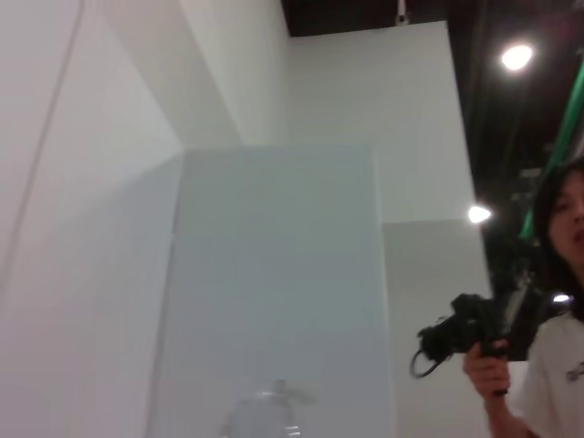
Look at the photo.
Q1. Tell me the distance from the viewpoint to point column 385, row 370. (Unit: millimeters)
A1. about 888 mm

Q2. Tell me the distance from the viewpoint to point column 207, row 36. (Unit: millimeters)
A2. about 1486 mm

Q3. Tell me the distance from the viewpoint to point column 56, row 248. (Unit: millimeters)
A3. about 706 mm

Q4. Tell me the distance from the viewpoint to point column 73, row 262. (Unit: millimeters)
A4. about 742 mm

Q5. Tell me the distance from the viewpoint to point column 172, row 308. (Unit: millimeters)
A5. about 1005 mm

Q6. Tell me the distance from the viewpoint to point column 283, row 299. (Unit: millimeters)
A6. about 978 mm

